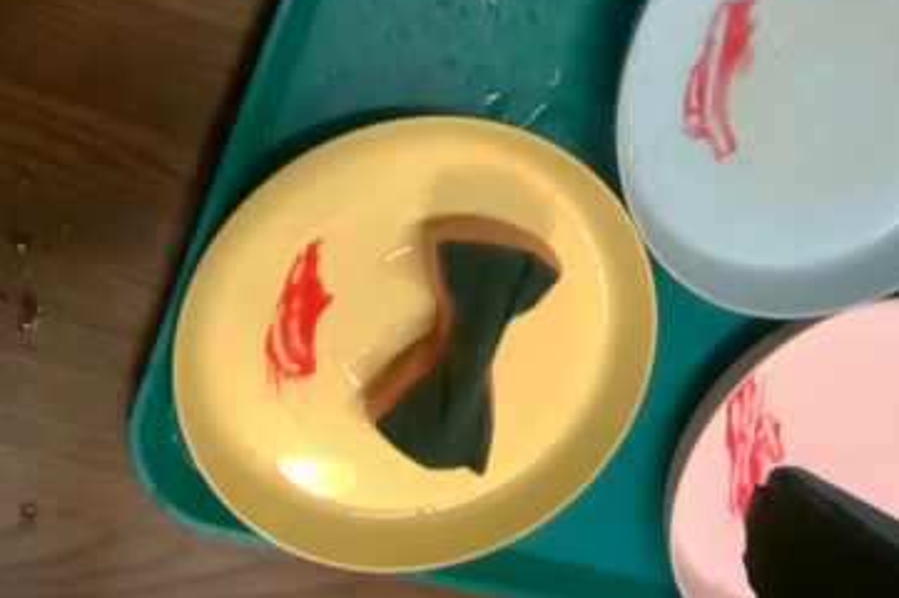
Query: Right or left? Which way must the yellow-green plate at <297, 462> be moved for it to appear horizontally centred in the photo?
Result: right
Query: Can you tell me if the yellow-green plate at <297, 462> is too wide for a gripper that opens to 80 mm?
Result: yep
